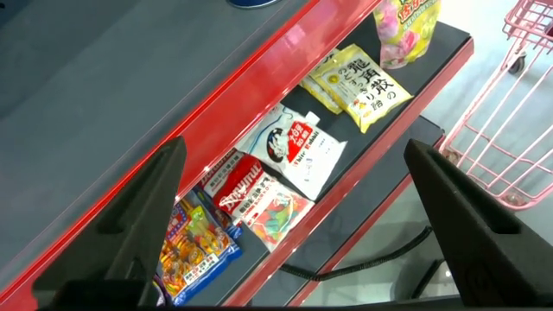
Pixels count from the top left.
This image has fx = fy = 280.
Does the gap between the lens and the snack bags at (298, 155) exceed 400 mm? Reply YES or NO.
YES

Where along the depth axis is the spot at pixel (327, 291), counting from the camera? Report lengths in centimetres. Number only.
95.3

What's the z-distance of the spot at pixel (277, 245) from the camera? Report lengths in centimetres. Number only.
54.9

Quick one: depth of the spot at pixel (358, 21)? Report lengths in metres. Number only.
0.225

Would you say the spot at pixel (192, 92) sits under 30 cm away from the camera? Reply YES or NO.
YES

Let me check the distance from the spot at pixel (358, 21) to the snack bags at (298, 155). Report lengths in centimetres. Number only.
36.1

